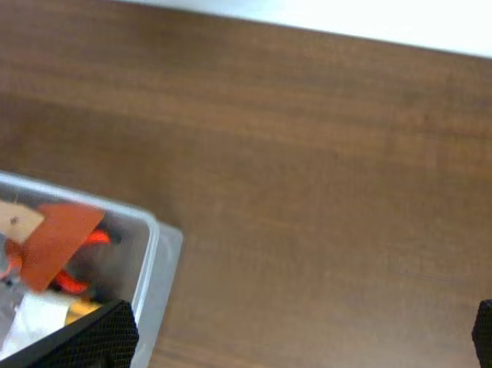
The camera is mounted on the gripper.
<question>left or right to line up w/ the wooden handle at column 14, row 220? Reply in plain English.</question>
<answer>The answer is left.</answer>
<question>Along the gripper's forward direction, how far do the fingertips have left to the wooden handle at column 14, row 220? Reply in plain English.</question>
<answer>10.2in in the pointing direction.</answer>
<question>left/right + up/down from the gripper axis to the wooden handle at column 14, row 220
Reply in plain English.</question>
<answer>Move the gripper 12.3in left and 4.7in down.</answer>
